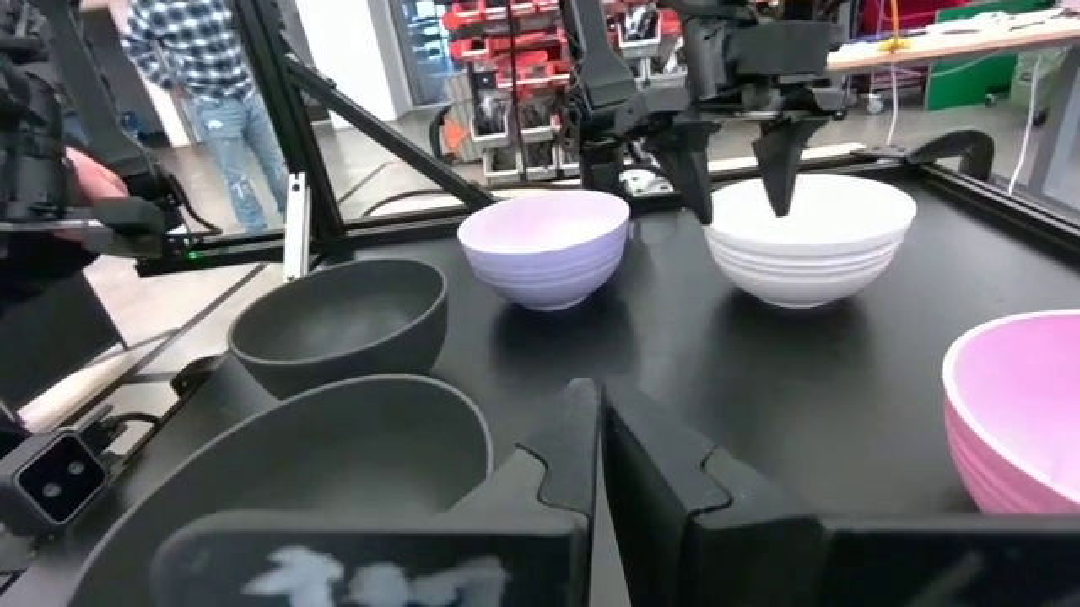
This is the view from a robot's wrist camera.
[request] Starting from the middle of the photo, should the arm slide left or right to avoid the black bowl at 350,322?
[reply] right
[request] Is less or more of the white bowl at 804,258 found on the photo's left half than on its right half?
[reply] less
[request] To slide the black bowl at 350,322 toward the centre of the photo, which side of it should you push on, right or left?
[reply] left
